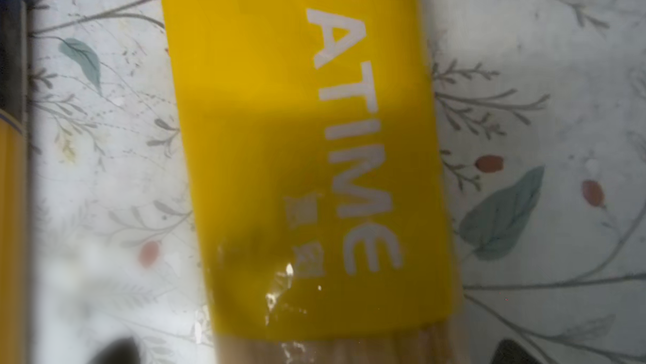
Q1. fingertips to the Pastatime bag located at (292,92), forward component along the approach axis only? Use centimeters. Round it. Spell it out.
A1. three centimetres

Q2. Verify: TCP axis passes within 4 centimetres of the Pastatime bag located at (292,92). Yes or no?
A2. no

